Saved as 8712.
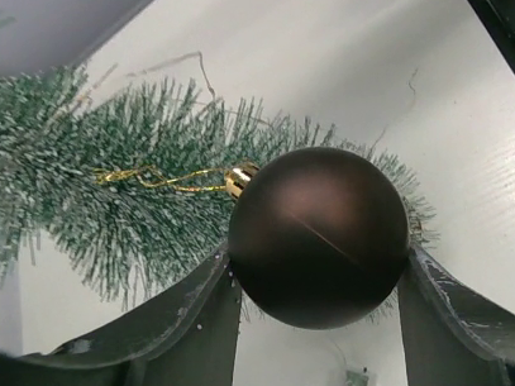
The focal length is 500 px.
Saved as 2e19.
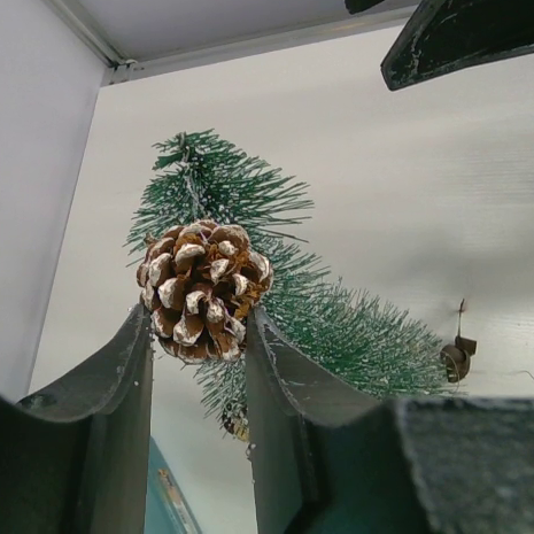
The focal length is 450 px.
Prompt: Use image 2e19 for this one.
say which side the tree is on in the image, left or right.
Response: Right.

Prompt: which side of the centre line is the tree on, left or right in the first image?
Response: Left.

